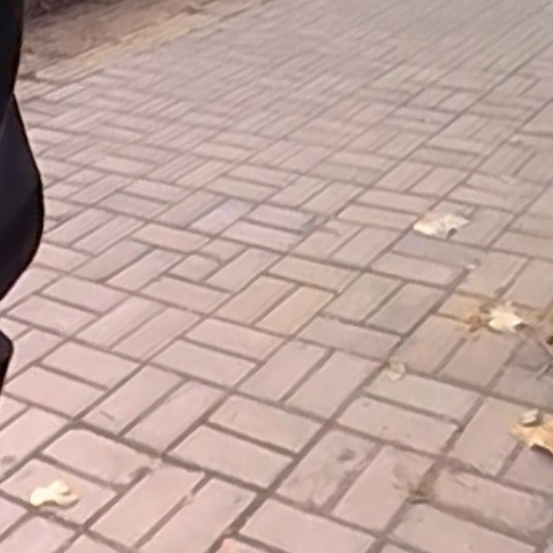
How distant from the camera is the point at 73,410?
1.867 m

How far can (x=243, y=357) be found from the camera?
1.916 metres

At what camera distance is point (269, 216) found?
8.334 ft

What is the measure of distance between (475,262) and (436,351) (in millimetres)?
332

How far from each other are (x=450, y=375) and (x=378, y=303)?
29.3 cm

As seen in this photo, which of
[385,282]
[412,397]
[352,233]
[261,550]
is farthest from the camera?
[352,233]

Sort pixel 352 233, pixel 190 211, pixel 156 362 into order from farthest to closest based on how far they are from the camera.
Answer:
1. pixel 190 211
2. pixel 352 233
3. pixel 156 362

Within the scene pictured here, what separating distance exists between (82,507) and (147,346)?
52.9 centimetres

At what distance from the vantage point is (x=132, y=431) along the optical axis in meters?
1.755

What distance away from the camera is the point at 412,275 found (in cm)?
222.2

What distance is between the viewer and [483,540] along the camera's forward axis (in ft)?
4.710

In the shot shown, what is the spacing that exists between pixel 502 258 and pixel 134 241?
0.933 metres

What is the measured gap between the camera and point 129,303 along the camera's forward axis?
2236 mm

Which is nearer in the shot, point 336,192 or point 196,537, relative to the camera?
point 196,537

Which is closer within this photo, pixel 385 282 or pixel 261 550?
pixel 261 550

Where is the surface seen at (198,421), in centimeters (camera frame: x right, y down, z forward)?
(-14.0, 26.1, 173.3)

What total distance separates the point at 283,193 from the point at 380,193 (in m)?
0.272

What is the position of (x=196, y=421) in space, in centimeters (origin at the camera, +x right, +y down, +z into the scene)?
(-14.3, 26.1, 173.4)

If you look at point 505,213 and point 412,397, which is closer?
point 412,397

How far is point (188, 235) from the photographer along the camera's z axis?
2.523 metres

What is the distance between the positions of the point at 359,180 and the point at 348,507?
1470mm

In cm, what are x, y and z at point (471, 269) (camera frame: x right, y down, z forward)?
(44.1, -1.6, 219.6)

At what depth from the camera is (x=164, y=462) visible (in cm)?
164.0
